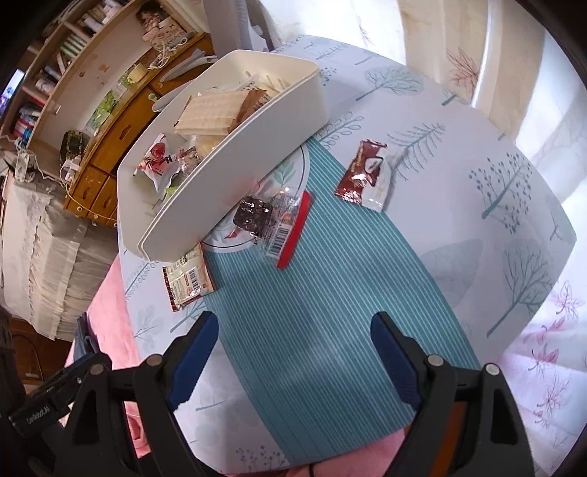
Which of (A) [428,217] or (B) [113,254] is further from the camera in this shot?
(B) [113,254]

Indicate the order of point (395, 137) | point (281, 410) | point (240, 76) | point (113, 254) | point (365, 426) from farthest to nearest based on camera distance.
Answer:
point (113, 254), point (240, 76), point (395, 137), point (281, 410), point (365, 426)

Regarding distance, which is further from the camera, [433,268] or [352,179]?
[352,179]

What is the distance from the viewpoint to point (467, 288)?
0.538 feet

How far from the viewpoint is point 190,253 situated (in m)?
0.273

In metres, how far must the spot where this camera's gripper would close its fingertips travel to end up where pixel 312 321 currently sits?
0.090

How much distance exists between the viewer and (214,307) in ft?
0.844

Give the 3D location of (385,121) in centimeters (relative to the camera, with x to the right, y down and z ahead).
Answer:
(11.6, -16.8, 23.3)

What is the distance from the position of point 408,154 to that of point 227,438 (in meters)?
0.416

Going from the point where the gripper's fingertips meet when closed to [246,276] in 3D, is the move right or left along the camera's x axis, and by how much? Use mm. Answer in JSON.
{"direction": "left", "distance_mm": 55}

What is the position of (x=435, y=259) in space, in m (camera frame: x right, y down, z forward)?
(0.134, 0.006, 0.183)

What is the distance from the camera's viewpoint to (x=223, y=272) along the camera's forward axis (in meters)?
0.263

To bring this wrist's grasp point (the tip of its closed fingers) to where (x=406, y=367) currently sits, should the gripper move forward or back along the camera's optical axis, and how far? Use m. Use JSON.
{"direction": "back", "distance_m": 0.058}

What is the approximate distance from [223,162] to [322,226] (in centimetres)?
12.3

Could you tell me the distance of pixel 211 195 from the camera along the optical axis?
23.3 cm

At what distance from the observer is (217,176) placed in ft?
0.719

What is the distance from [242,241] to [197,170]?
0.101 m

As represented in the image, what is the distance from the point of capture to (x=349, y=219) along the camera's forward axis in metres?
0.223

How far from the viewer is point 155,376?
0.201 feet

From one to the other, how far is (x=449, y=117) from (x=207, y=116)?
0.304 m

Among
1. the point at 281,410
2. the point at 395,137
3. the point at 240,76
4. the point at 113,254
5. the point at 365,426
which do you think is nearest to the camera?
the point at 365,426

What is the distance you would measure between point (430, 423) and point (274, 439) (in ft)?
0.755

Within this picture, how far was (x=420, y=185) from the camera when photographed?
0.664ft

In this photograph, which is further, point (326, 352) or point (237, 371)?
point (237, 371)

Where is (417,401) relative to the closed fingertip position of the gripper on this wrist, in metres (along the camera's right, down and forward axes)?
(0.041, 0.014, -0.074)

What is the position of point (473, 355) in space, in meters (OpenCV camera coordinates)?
(0.171, 0.097, 0.145)

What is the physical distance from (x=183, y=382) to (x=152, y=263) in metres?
0.324
